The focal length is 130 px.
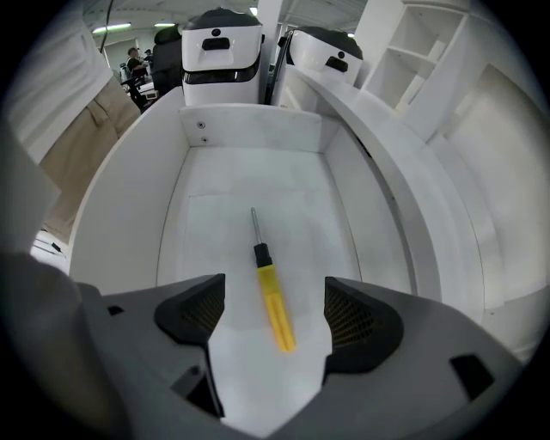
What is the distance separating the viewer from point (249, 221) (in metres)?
0.166

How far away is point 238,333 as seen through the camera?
0.108m

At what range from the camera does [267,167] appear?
21.5cm

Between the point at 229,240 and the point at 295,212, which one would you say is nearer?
the point at 229,240

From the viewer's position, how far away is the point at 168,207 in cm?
15.7

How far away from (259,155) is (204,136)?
109 millimetres

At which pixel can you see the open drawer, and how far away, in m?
(252, 131), 0.205 m

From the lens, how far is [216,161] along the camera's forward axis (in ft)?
0.667

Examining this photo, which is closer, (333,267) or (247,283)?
(247,283)

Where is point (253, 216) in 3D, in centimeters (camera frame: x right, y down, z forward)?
(-2.9, 0.1, 16.9)

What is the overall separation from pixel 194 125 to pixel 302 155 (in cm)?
21.1

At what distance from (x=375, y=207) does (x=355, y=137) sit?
13.4 centimetres

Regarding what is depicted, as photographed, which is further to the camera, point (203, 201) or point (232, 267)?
point (203, 201)

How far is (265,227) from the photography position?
0.166 meters

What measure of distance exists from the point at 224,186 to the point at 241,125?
0.114m

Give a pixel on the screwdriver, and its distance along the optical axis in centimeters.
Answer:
(270, 289), 11.8 centimeters

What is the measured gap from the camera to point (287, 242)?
16.2 centimetres

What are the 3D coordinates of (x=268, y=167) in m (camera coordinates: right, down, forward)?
(-0.011, -0.085, 0.215)

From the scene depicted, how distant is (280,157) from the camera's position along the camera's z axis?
0.232m
